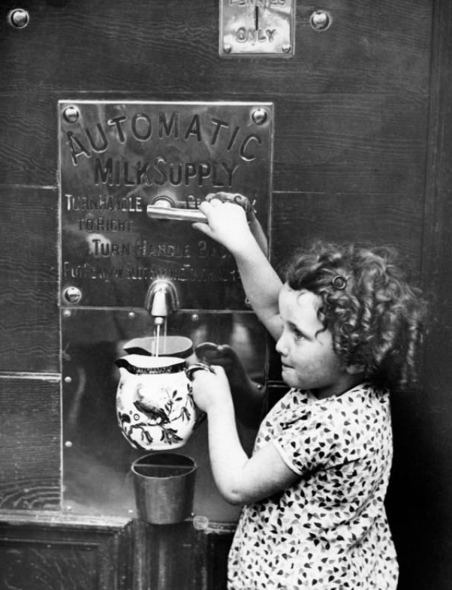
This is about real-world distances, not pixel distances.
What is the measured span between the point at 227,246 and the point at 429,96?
0.42 metres

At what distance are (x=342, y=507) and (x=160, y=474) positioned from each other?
1.30 ft

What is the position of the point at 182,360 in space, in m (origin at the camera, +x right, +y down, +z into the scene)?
(-0.07, 0.10, 1.32)

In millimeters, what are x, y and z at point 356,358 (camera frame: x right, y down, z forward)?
(187, 91, 1188)

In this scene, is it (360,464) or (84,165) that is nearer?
(360,464)

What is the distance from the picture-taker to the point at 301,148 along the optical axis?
1392 millimetres

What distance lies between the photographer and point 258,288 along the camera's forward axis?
135 cm

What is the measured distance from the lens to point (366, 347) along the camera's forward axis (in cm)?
118

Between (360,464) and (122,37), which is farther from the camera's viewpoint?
(122,37)

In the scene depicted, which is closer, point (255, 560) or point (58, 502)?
point (255, 560)

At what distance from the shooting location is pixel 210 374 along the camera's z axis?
131 centimetres

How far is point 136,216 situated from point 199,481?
0.49 m

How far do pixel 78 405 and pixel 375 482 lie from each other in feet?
1.83

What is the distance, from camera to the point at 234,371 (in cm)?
146

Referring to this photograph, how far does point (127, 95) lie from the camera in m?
1.40

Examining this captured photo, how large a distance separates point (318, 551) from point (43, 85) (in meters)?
0.88

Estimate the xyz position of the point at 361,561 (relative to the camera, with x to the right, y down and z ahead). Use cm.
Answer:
(20, 40, 124)

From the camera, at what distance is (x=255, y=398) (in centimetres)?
146

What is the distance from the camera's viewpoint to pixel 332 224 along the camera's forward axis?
140 cm

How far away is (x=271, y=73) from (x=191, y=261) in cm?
34

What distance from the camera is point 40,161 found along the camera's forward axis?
143 centimetres
